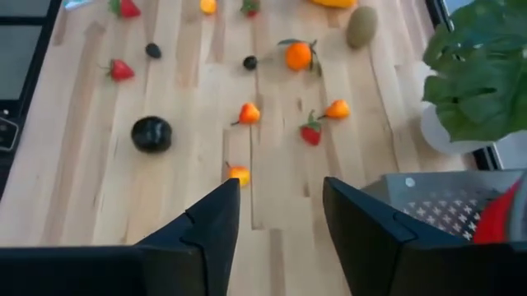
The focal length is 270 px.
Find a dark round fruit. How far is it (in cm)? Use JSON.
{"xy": [152, 128], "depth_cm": 38.2}
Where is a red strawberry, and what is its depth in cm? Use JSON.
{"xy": [311, 128], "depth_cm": 40.9}
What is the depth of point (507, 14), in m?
0.266
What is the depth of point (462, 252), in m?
0.043
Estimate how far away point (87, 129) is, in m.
0.426
